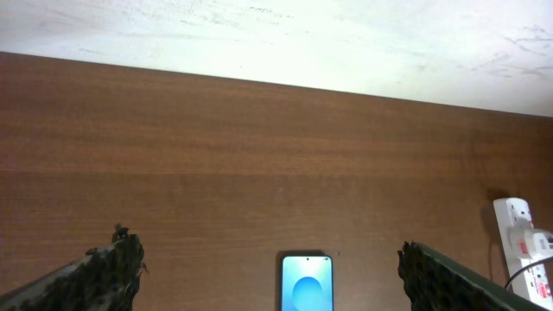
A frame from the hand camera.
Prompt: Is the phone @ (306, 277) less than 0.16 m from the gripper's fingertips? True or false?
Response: false

